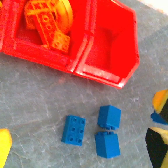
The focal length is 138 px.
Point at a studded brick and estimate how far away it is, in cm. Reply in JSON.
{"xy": [74, 130], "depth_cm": 23.8}
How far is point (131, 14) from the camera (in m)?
0.31
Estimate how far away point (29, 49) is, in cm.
21.9
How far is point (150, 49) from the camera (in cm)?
45.6
